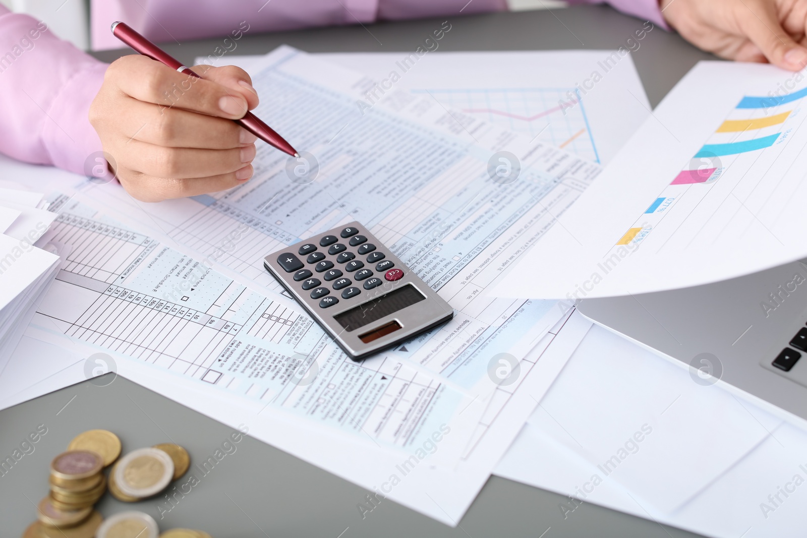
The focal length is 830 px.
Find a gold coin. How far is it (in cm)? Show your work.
Location: (80, 494)
Opposite edges: (52, 497), (106, 489)
Size in pixels = √((106 - 52)² + (497 - 489)²) = 55 px
True size ≈ 2.2 cm
Distance from the camera = focal length · true size / size in pixels = 830 · 2.2 / 55 = 33.2 cm
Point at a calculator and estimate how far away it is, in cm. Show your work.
Location: (357, 290)
Opposite edges: (278, 251), (433, 326)
Size in pixels = √((433 - 278)² + (326 - 251)²) = 172 px
True size ≈ 8.8 cm
Distance from the camera = focal length · true size / size in pixels = 830 · 8.8 / 172 = 42.5 cm
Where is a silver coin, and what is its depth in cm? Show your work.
Location: (143, 472)
Opposite edges: (115, 482), (173, 462)
Size in pixels = √((173 - 115)² + (482 - 462)²) = 61 px
True size ≈ 2.6 cm
Distance from the camera = focal length · true size / size in pixels = 830 · 2.6 / 61 = 35.4 cm
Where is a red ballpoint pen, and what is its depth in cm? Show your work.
Location: (175, 64)
Opposite edges: (112, 22), (298, 155)
Size in pixels = √((298 - 112)² + (155 - 22)²) = 229 px
True size ≈ 12.6 cm
Distance from the camera = focal length · true size / size in pixels = 830 · 12.6 / 229 = 45.7 cm
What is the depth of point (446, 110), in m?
0.580
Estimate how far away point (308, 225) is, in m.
0.482
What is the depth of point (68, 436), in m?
0.374
